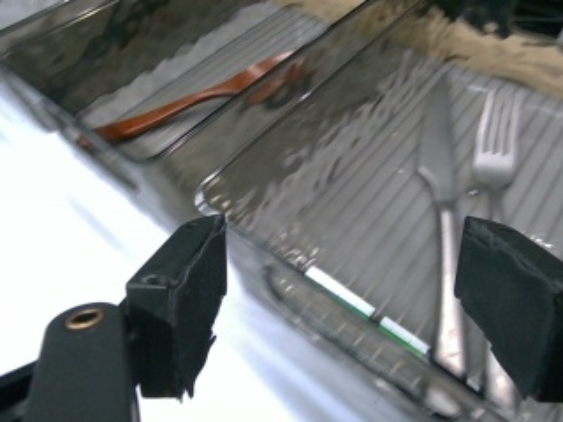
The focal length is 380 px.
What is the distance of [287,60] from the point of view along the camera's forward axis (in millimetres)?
195

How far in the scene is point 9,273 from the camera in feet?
0.775

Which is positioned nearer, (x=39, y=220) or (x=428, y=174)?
(x=428, y=174)

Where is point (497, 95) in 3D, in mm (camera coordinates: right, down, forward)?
(157, -84, 267)

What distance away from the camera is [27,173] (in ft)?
0.943

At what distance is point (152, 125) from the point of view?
28.7 centimetres

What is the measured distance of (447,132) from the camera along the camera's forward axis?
0.825ft

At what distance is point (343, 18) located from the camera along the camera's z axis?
8.39 inches

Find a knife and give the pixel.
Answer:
(440, 176)

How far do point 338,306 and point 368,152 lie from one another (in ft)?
0.506

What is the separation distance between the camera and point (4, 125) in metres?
0.326

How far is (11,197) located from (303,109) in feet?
0.724

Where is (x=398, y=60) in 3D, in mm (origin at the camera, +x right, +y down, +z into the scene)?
(74, -94, 235)

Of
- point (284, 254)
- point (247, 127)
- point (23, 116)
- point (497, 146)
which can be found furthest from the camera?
point (23, 116)

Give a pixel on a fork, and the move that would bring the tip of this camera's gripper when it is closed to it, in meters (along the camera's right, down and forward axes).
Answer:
[497, 145], offset (0.125, -0.050, 0.129)

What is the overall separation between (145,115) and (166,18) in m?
0.088

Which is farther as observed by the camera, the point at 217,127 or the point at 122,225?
the point at 122,225

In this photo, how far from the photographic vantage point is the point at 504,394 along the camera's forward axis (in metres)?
0.156

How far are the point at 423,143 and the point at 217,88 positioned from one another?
6.16 inches
